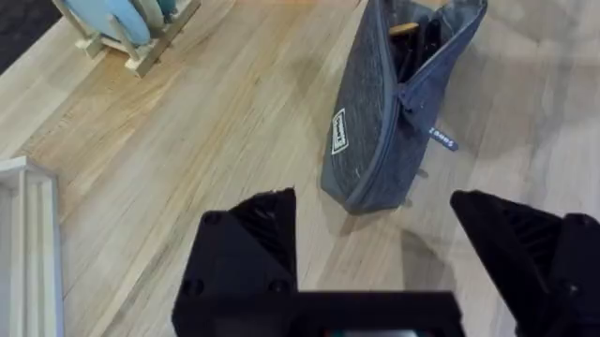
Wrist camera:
Prompt: Which sits closer to the camera, the point at (225, 18) or the point at (437, 76), in this frame?
Response: point at (437, 76)

Prompt: Tell me how far into the scene the point at (37, 141) sits, measured from the camera. Measure in millimeters. Digits only.
Response: 340

Prompt: Tell me the distance from the viewpoint to the point at (29, 94). Measure in millimeters. Digits only.
Response: 364

Prompt: Range to the point at (71, 181), in millimeters? Digits only.
Response: 322

Prompt: Depth estimate for the point at (91, 160), please. Measure in millimeters. Digits only.
Response: 331

Prompt: The point at (449, 121) is how far from the camera, in millimeters? Digits only.
Response: 348

